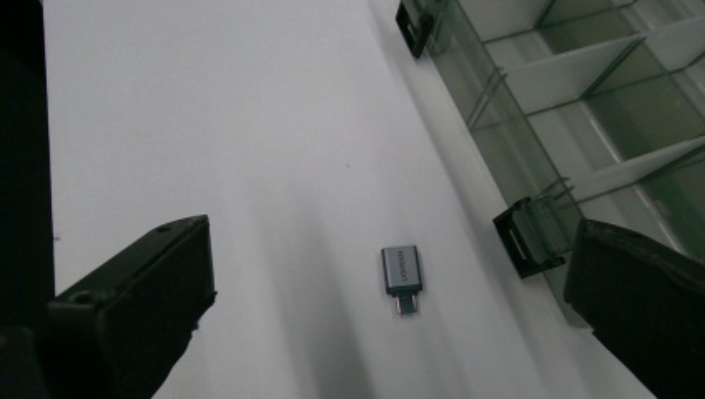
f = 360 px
Q: How wide do my fingers need to spread to hold the small grey USB adapter?
A: 1.3 cm
Q: I'd like the distance from the camera to the small grey USB adapter.
(A) 52.5 cm
(B) 7.8 cm
(C) 27.7 cm
(D) 14.7 cm
A: D
Q: How long is the small grey USB adapter from one end to the other?
(A) 2.6 cm
(B) 1.3 cm
(C) 0.7 cm
A: A
